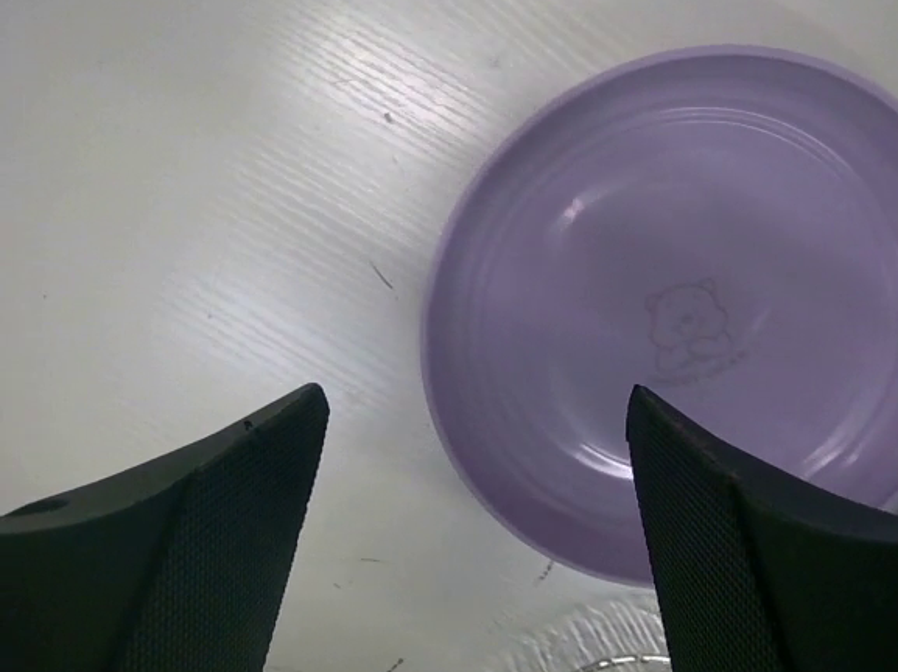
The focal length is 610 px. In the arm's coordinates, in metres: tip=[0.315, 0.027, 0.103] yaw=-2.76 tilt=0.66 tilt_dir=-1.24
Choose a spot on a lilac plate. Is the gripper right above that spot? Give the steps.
Lilac plate: pixel (727, 229)
Spot straight below the gripper: (475, 319)
Error right in the picture ≈ 0.094 m
Error up in the picture ≈ 0.036 m
Picture right, in the arm's axes = (cos(yaw), sin(yaw)) = (cos(-2.76), sin(-2.76)) = (-0.928, -0.372)
Picture up, in the arm's axes = (-sin(yaw), cos(yaw)) = (0.372, -0.928)
Move = error right × picture right + error up × picture up = 0.094 × (-0.928, -0.372) + 0.036 × (0.372, -0.928) = (-0.074, -0.068) m
Target = tip + move = (0.315, 0.027) + (-0.074, -0.068) = (0.241, -0.041) m
Distance to move = √((-0.074)² + (-0.068)²) = 0.100 m
Lined up (within 0.02 m)? 0.100 ≥ 0.02, so no
